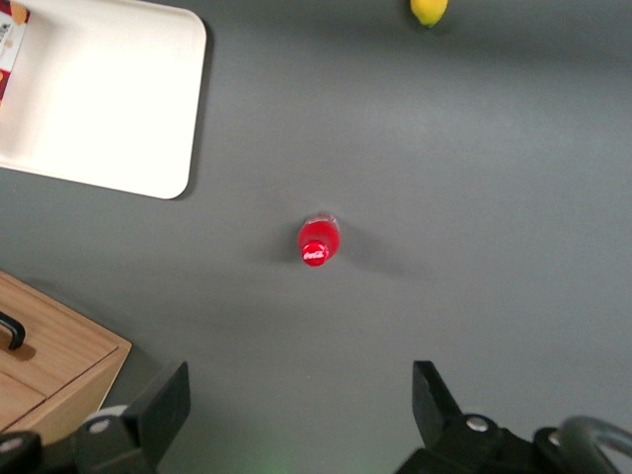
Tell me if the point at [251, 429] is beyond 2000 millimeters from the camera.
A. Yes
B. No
B
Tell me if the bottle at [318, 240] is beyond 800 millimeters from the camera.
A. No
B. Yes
A
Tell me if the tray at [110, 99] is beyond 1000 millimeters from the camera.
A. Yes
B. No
B
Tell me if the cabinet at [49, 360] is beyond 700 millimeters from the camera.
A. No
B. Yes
A
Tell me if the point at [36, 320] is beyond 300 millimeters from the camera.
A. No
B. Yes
B
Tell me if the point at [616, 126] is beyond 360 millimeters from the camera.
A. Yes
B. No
A
